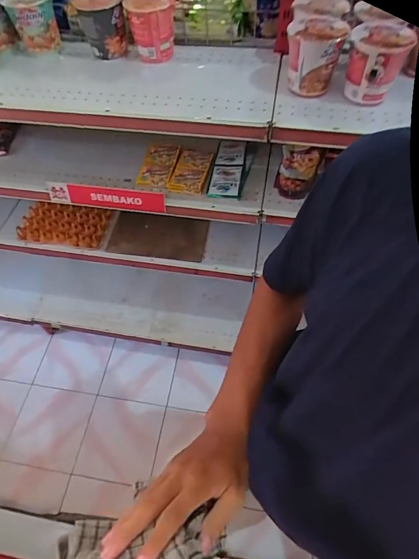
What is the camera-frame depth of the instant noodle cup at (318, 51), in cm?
69.7
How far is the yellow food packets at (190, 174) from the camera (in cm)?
97.4
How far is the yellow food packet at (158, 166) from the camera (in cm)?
98.6
